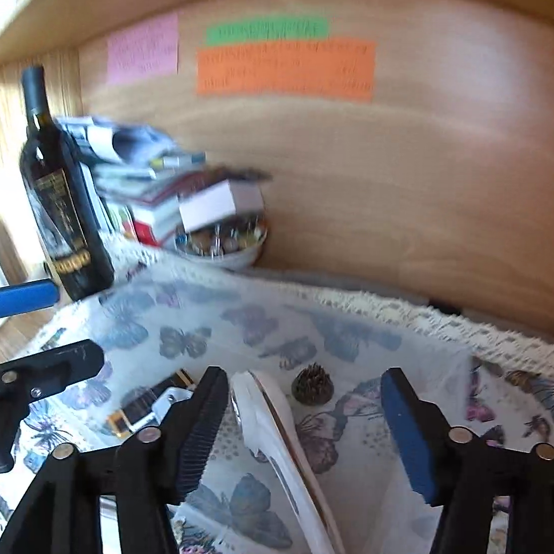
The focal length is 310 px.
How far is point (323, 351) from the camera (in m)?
0.272
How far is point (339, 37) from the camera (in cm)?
21.6
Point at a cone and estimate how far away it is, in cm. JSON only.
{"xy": [311, 383], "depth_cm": 22.8}
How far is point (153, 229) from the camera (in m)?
0.310
